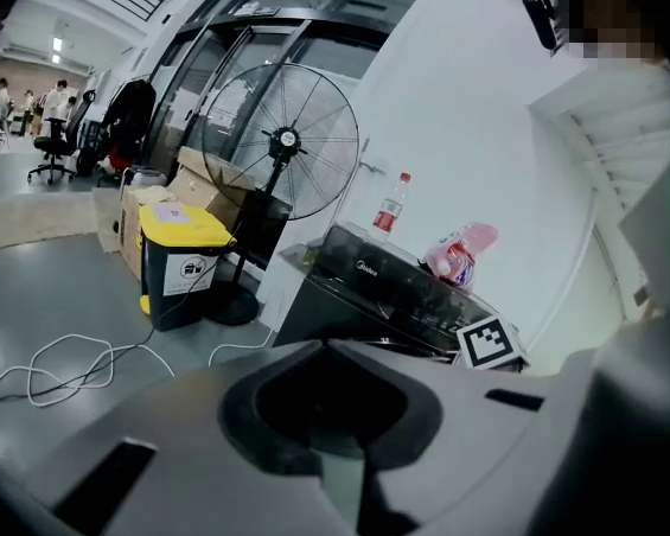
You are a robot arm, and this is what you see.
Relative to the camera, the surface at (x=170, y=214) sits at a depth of 22.4 inches.
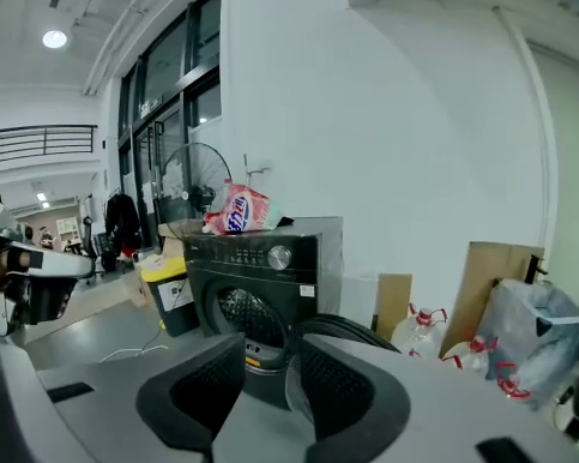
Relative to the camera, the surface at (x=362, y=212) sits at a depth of 42.5 inches.
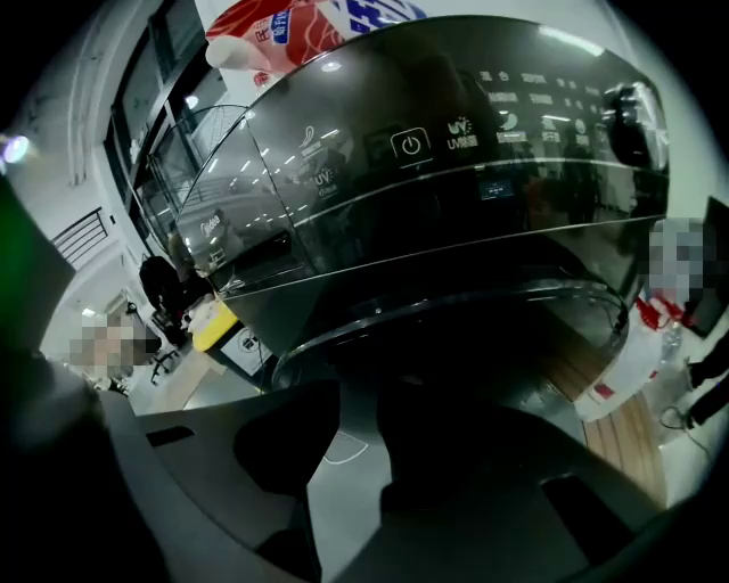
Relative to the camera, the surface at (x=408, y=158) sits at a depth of 2.8 inches.
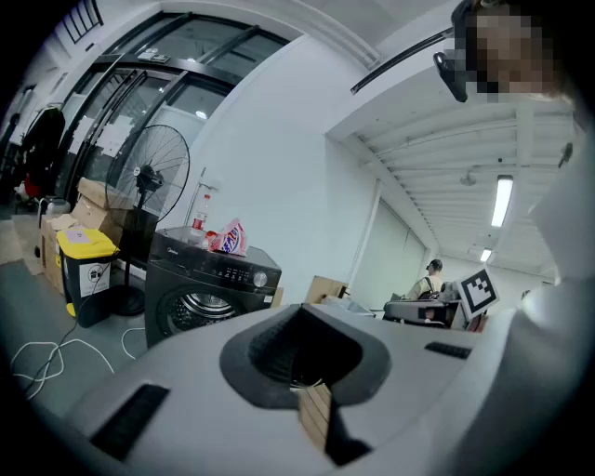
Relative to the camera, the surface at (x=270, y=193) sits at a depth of 52.4 inches.
